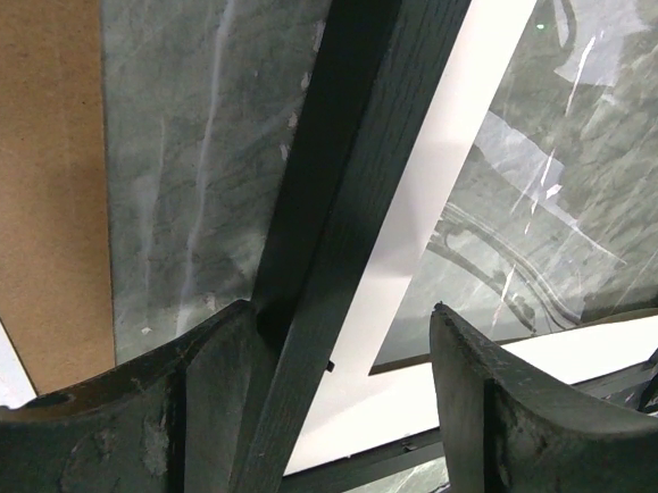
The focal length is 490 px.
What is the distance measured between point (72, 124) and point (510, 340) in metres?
0.228

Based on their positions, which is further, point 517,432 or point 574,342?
point 574,342

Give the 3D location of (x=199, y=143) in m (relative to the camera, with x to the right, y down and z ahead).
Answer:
(-0.031, -0.025, 0.122)

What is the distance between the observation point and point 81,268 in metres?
0.126

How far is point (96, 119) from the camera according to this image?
107 mm

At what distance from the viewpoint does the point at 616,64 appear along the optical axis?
172 millimetres

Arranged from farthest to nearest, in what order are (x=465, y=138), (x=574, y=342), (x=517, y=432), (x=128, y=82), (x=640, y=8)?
(x=574, y=342)
(x=640, y=8)
(x=465, y=138)
(x=128, y=82)
(x=517, y=432)

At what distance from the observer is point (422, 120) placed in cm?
11.8

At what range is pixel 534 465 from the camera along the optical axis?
59mm

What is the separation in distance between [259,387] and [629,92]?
177 mm

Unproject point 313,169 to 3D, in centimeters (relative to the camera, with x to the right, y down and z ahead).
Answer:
(-0.4, -1.9, 12.6)

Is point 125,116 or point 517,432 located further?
point 125,116

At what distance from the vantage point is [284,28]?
0.115 m

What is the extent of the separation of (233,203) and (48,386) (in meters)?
0.074

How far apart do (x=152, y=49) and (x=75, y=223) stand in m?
0.044

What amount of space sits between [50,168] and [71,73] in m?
0.022

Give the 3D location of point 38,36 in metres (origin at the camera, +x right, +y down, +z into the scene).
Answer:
(-0.054, -0.039, 0.095)

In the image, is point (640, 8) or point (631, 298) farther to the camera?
point (631, 298)

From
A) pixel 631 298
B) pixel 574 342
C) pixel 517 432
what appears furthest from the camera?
pixel 631 298

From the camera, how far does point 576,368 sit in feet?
1.007

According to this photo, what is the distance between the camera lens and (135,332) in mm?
147

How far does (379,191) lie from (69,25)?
0.074m

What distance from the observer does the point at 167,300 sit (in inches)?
5.73
